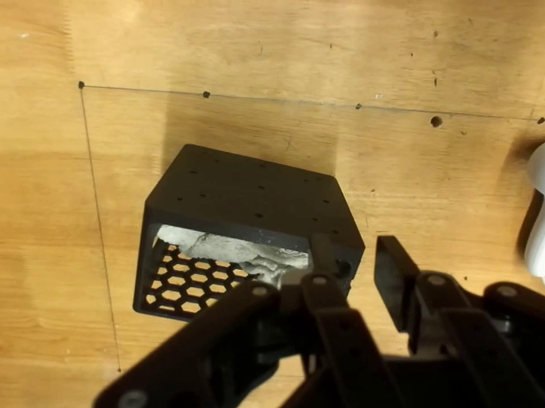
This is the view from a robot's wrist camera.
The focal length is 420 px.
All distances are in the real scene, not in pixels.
**Measure how far the point at (315,20) and the point at (392,174) are from each other.**
14.7 cm

**How far is the point at (232,186) located from the point at (297,206)?**
4.6 cm

**Depth of the point at (232,186) from the viewer?**
28.0 cm

**Which has more distance from the camera: the point at (315,20) or the point at (210,352)?**
the point at (315,20)

**Roughly how far is the point at (40,19) from the point at (210,352) in the actual scene?**
33.3 cm

